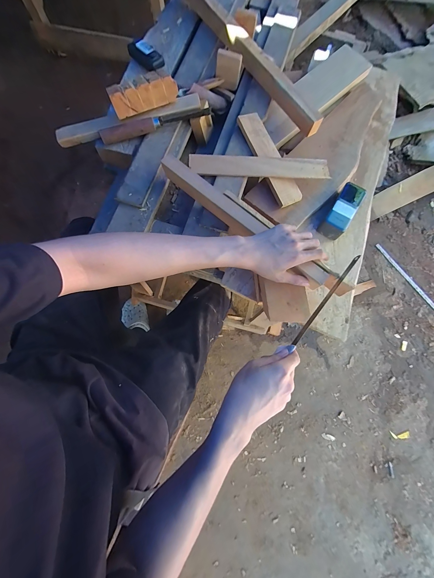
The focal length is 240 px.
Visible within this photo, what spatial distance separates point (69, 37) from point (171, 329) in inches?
73.76

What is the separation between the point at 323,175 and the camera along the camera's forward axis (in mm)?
556

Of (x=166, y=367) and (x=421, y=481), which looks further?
(x=421, y=481)

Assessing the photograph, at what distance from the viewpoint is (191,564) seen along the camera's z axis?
3.059 ft

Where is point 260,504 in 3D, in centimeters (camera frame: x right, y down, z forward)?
(18.4, 90.3, 99.0)

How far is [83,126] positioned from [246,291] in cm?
55.4

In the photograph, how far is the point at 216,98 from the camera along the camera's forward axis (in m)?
0.623

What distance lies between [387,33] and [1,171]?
2586 millimetres

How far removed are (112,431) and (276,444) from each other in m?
0.898

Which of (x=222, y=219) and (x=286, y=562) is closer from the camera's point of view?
(x=222, y=219)

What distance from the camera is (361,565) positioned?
3.104 ft

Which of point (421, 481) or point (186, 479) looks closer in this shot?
point (186, 479)

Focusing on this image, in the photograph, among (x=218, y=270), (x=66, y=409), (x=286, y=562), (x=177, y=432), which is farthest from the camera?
(x=286, y=562)

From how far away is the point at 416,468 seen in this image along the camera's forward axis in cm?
103.9

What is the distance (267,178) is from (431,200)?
4.404 ft

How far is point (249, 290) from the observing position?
1.761 ft

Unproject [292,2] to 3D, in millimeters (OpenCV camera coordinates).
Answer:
(225, -856, 707)

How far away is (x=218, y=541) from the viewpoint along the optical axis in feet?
3.115

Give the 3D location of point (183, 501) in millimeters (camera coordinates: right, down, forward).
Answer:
(-44, 276, 307)

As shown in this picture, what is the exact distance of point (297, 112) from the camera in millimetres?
618

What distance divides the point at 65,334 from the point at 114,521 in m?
0.350

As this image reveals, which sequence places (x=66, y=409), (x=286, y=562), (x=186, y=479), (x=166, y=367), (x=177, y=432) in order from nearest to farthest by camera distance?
(x=186, y=479) < (x=66, y=409) < (x=166, y=367) < (x=177, y=432) < (x=286, y=562)

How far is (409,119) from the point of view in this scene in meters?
1.309
